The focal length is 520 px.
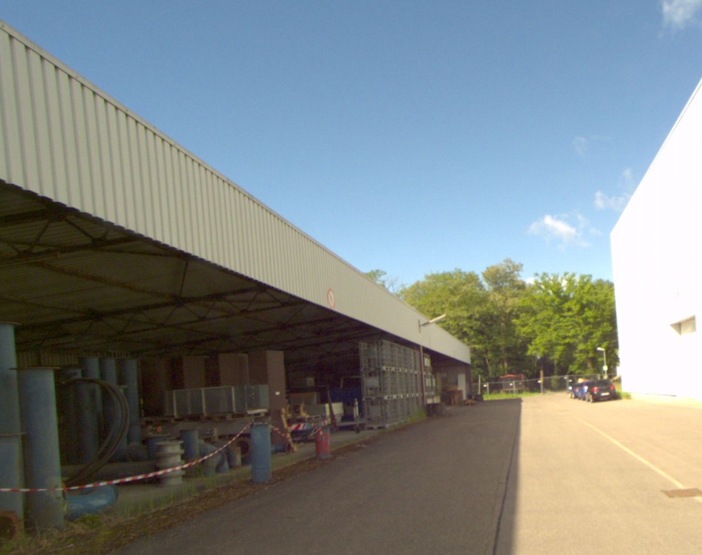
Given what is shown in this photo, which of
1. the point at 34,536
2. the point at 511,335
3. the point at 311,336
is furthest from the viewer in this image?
the point at 511,335

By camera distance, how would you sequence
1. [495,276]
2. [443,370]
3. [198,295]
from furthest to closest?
[495,276] → [443,370] → [198,295]

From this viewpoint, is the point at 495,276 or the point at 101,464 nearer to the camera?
the point at 101,464

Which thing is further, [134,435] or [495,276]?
[495,276]

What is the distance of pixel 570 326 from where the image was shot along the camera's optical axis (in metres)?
58.5

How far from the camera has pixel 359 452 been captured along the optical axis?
557 inches

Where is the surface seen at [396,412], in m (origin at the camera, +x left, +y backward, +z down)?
(-1.95, -22.42, 5.65)

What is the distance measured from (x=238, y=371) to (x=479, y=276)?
52319mm

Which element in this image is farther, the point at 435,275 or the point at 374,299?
the point at 435,275

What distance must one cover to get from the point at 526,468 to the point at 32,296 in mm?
14647

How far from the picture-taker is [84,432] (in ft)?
38.1

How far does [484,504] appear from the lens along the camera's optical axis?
21.7 ft

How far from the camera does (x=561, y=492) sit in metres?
6.94

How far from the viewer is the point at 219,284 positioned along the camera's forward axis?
1837cm

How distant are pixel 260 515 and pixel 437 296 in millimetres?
57474

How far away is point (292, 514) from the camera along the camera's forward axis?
7.30m

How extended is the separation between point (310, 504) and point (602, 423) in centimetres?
1383

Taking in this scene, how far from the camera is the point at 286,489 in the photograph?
9.45 m

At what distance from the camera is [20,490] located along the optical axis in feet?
22.5

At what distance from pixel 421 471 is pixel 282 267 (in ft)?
19.1

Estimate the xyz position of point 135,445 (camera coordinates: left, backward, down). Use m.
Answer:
(4.44, -12.57, 3.67)

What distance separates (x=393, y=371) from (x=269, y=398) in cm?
824

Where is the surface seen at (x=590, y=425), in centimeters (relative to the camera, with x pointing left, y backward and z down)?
(-859, -1712, 512)
